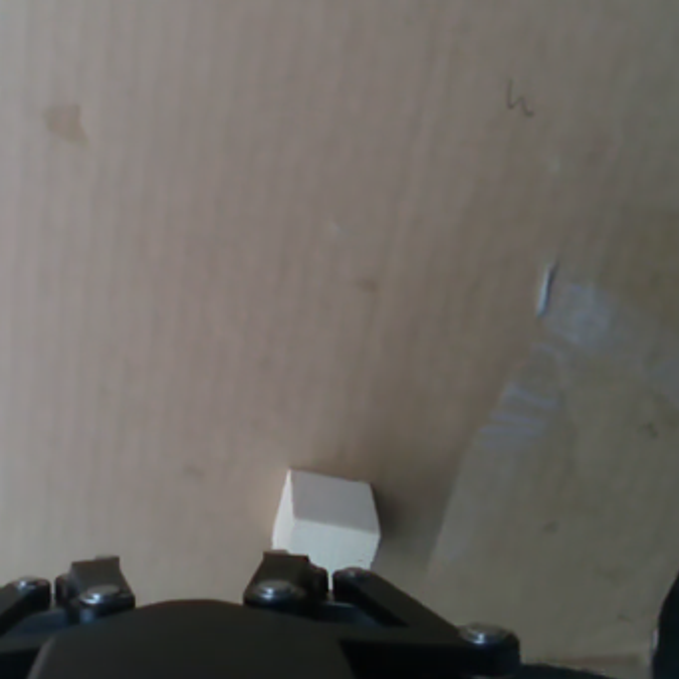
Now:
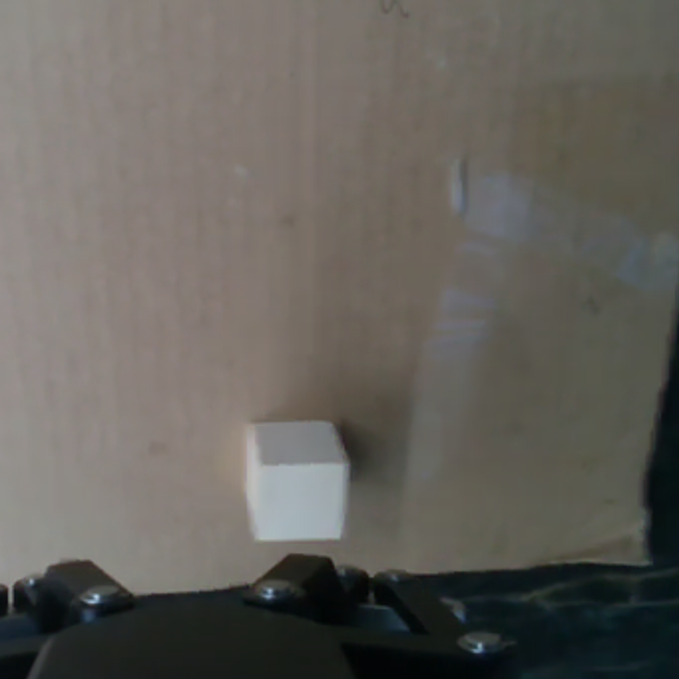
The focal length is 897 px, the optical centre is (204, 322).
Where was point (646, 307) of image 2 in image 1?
out of view
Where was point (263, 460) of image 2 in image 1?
[295, 508]
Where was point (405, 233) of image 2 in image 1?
[482, 321]
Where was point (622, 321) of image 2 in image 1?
[676, 449]
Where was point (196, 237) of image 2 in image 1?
[276, 282]
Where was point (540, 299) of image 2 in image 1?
[600, 411]
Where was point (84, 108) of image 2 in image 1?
[196, 138]
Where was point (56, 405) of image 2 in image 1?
[104, 412]
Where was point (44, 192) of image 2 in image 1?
[140, 209]
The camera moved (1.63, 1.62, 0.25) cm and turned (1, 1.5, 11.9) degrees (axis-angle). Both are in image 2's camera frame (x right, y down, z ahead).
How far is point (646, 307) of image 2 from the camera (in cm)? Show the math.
Same point in image 1: out of view, so can't triangulate
Estimated depth ≈ 31.5 cm
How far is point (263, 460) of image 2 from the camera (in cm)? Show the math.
Same point in image 1: (295, 508)
Lens distortion: small
Without the rotation = (295, 508) rotated by (-1, -1.5, -11.9) degrees = (310, 503)
Disparity in x = 310 - 263 = 47 px
Pixels from centre = 310 - 204 = 106 px
Depth = (focal length · move right - pixels from centre · move ahead) / disparity = (897 · 1.63 - 106 · 0.25) / 47 = (1462.11 - 26.5) / 47 = 1435.61 / 47 = 30.5 cm
